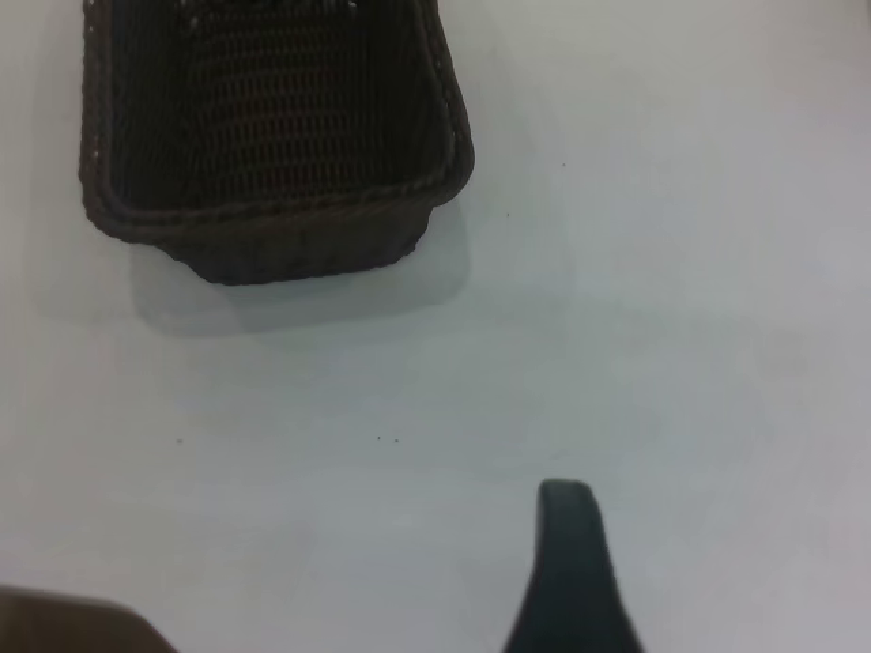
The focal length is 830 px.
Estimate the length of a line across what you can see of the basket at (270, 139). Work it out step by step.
Physical size ≈ 19.2 cm
Edge pixels: (82, 142), (470, 142)
Size in pixels = 470 - 82 = 388 px
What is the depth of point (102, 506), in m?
0.436
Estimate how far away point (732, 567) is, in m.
0.439
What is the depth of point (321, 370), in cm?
48.4
